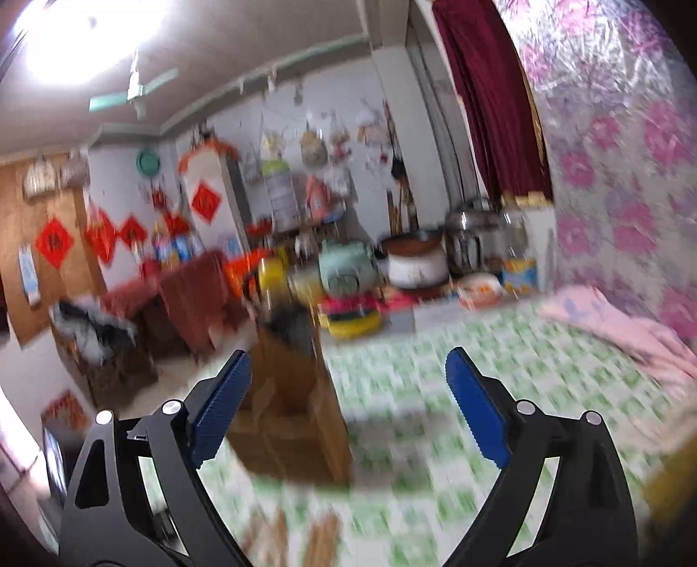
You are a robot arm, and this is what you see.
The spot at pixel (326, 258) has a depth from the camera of 103 cm.
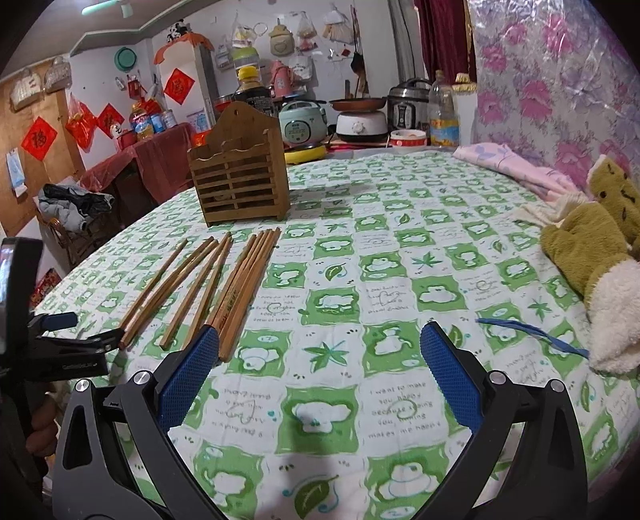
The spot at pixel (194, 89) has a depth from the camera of 186 cm.
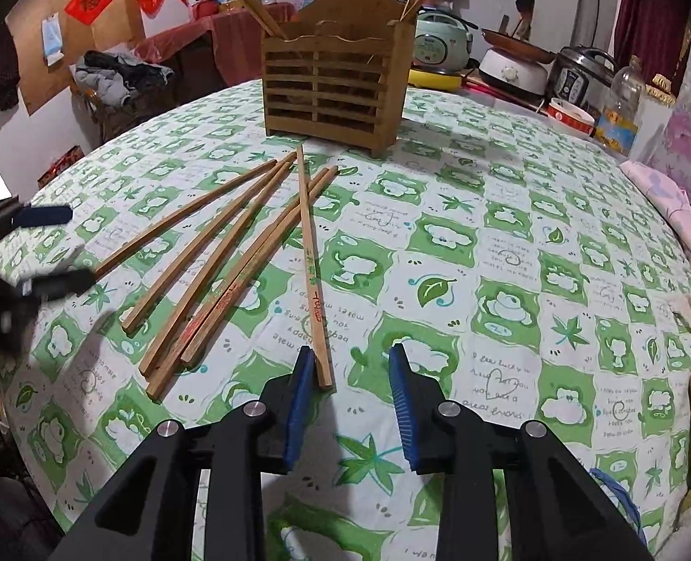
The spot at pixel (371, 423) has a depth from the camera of 11 cm.
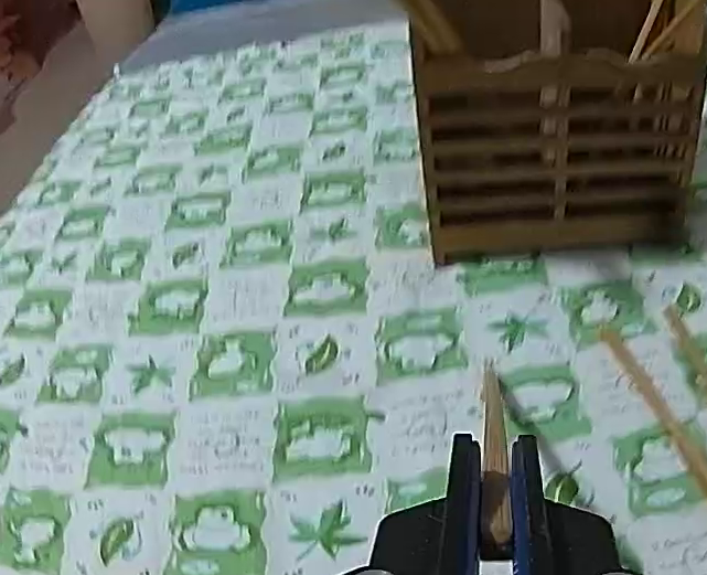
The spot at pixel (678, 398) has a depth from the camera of 28 cm.
